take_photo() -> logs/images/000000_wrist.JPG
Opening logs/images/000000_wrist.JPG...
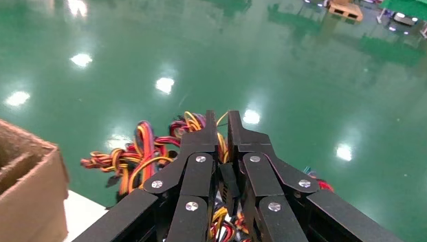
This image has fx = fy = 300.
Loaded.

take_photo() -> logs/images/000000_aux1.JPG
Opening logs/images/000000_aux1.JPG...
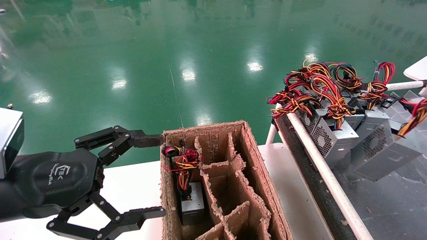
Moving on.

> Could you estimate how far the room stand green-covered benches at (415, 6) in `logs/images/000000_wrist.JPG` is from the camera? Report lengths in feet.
20.2 feet.
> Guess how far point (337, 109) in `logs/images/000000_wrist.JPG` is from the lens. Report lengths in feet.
9.8 feet.
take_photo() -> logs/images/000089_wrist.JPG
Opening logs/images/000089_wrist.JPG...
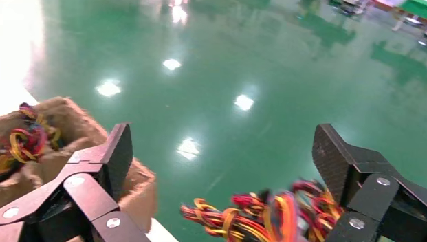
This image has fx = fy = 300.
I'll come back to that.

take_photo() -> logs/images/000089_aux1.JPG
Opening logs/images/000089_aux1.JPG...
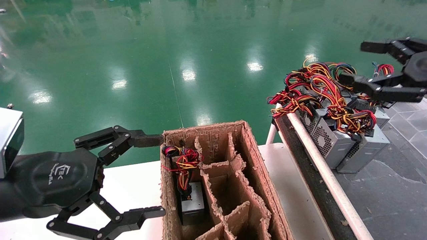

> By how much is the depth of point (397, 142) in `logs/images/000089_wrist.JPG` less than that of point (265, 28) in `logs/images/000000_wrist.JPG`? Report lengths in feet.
5.4 feet.
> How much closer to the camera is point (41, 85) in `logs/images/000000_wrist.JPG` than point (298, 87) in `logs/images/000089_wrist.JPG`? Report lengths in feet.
2.4 feet.
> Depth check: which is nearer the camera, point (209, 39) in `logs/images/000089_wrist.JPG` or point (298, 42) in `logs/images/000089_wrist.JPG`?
Point (209, 39) in `logs/images/000089_wrist.JPG`.
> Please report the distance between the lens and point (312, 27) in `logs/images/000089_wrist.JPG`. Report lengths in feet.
15.0 feet.
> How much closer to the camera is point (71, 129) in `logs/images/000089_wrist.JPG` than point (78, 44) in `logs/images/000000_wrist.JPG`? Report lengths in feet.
7.2 feet.
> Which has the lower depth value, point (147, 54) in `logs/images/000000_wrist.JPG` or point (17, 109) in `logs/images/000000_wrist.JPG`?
Point (17, 109) in `logs/images/000000_wrist.JPG`.
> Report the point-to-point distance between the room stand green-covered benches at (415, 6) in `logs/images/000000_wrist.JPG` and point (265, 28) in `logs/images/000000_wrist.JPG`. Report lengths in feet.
12.8 feet.
